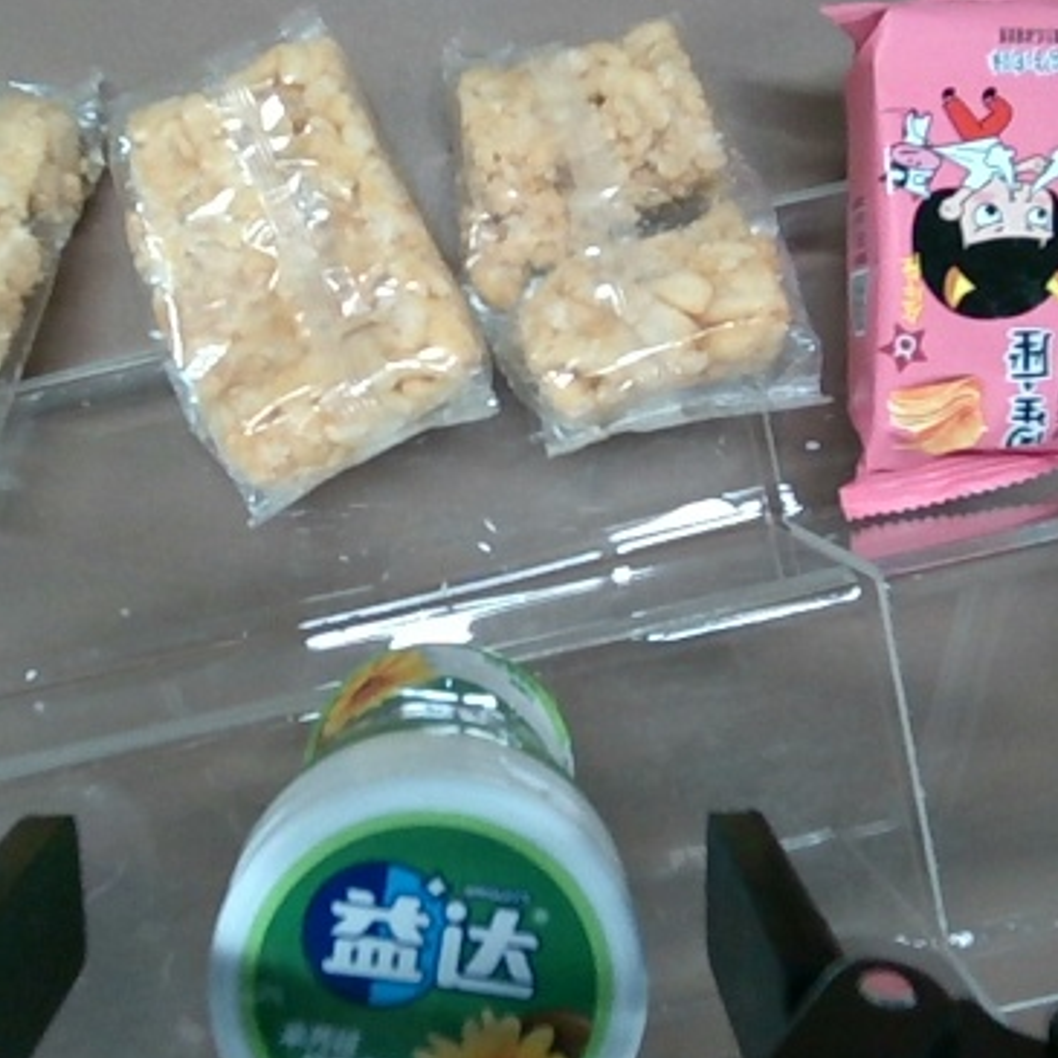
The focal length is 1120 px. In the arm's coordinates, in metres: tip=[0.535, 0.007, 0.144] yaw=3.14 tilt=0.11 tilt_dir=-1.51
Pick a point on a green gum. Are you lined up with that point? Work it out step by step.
Green gum: at (427, 943)
Going straight down, the gripper lands at: (403, 828)
Error right in the image ~ 0.004 m
Error up in the image ~ -0.006 m
Image right, in the arm's axes = (cos(yaw), sin(yaw)) = (cos(3.14), sin(3.14)) = (-1.000, 0.002)
Image up, in the arm's axes = (-sin(yaw), cos(yaw)) = (-0.002, -1.000)
Move = error right * image right + error up * image up = 0.004 * (-1.000, 0.002) + (-0.006) * (-0.002, -1.000) = (-0.004, 0.006) m
Goal = tip + move = (0.535, 0.007) + (-0.004, 0.006) = (0.531, 0.013) m
Distance to move = sqrt((-0.004)**2 + 0.006**2) = 0.007 m
Lined up (within 0.02 m)? 0.007 < 0.02, so yes
